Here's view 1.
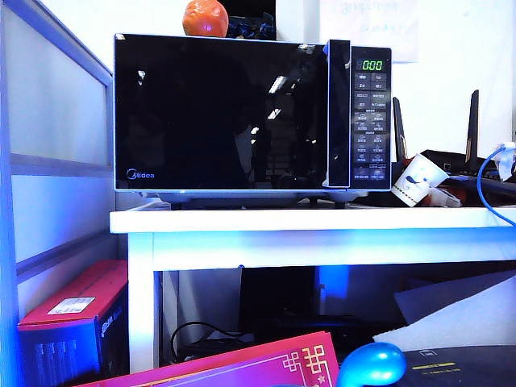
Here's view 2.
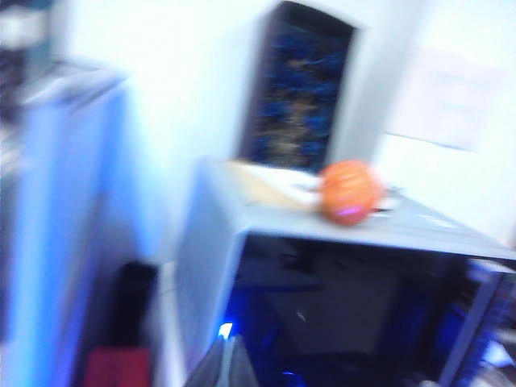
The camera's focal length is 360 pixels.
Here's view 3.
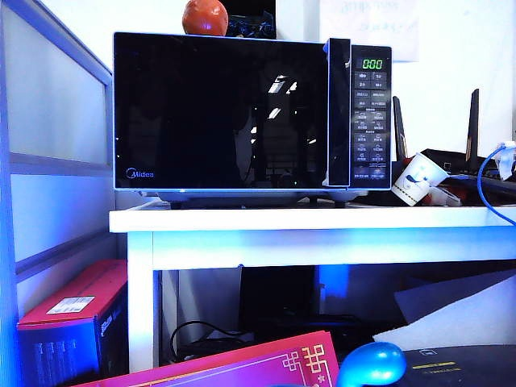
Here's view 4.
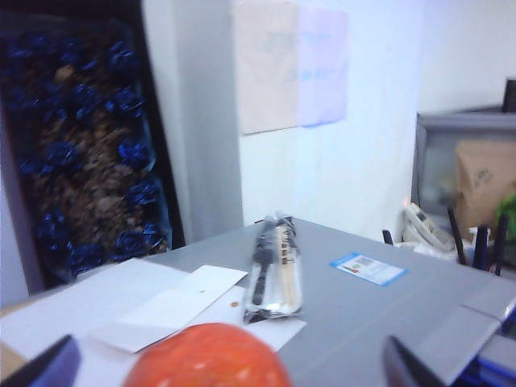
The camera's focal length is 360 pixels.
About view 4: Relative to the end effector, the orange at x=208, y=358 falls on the left.
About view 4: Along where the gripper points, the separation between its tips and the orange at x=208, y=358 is 0.029 metres.
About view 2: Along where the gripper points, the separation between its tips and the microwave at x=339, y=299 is 0.250 metres.
